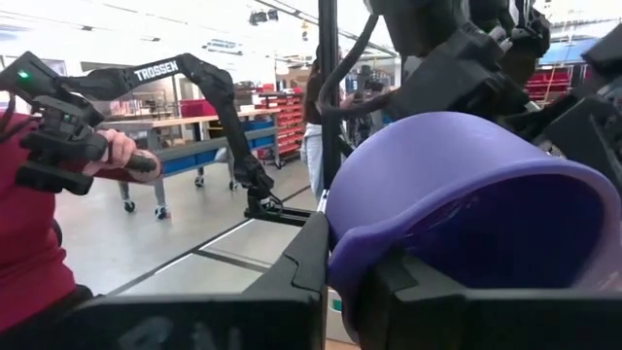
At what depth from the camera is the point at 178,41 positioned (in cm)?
456.8

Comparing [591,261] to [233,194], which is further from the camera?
[233,194]

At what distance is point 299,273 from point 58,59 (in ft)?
17.371

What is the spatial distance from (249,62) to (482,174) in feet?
17.402

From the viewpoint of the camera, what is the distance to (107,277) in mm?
2024

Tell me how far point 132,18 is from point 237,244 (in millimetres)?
3753

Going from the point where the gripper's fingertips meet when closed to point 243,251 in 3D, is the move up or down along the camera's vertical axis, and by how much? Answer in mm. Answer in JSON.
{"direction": "down", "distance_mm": 577}

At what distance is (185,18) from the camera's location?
4.506m

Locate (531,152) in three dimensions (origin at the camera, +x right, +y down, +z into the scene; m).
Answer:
(0.052, -0.005, 0.072)

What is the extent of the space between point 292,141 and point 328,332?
12.992 feet

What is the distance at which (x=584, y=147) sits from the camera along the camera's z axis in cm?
16.4

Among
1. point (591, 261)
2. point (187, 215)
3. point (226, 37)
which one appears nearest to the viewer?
point (591, 261)

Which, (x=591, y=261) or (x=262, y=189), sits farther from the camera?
(x=262, y=189)

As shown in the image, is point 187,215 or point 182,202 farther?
point 182,202

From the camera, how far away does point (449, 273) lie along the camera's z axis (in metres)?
0.119

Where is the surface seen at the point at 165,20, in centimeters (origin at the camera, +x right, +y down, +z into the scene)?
(-207.2, -217.0, 443.9)

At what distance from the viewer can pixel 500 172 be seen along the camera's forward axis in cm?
6.5

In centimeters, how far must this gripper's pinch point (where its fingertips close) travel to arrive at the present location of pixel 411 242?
3.7

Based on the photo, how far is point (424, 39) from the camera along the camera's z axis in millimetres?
203

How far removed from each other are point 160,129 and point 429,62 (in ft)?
11.188

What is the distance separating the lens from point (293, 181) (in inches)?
143.32

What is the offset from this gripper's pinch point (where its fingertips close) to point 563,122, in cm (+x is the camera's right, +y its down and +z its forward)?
(13.0, -4.6, 6.2)

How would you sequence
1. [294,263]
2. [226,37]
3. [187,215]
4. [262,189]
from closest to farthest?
[294,263] < [262,189] < [187,215] < [226,37]

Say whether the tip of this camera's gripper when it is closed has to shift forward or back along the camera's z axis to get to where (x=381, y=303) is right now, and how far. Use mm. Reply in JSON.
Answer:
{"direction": "back", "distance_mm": 38}

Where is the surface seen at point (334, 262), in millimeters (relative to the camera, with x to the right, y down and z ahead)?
(6, 22, 75)

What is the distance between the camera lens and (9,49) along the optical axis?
3.732 metres

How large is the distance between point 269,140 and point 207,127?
781 millimetres
